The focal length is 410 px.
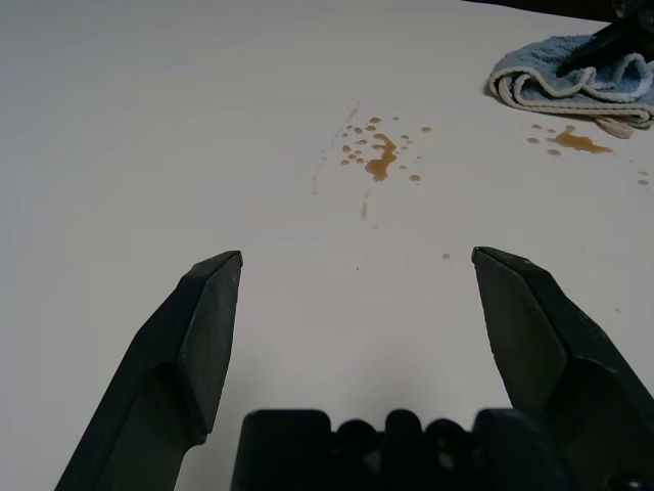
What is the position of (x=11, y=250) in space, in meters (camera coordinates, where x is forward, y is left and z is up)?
(0.262, 0.209, -0.002)

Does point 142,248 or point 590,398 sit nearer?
point 590,398

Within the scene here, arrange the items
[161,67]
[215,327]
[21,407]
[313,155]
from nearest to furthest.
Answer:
1. [215,327]
2. [21,407]
3. [313,155]
4. [161,67]

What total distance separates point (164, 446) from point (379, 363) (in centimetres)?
14.5

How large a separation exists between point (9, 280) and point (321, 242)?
0.636 feet

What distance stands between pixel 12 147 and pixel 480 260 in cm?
41.0

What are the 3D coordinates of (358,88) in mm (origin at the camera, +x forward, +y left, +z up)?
(452, -32, 178)

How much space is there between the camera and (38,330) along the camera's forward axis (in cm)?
21.9

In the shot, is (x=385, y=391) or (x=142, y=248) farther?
(x=142, y=248)

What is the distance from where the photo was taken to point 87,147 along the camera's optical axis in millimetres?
354

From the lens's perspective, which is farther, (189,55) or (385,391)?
(189,55)

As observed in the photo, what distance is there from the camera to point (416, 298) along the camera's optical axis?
0.24 meters

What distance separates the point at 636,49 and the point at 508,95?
0.12m

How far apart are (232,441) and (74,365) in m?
0.09

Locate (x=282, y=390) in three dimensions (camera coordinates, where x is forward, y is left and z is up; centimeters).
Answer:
(19.8, 2.3, -7.0)

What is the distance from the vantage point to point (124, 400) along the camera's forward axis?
0.07 metres

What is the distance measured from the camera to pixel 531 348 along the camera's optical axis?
87 mm

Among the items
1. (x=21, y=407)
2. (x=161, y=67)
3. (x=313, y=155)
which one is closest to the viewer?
(x=21, y=407)

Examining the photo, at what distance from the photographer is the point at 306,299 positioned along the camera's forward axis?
23.8cm

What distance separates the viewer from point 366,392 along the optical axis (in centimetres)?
19.8

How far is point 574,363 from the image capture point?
0.240 ft

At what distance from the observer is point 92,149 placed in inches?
13.85

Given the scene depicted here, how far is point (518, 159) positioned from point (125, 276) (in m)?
0.32
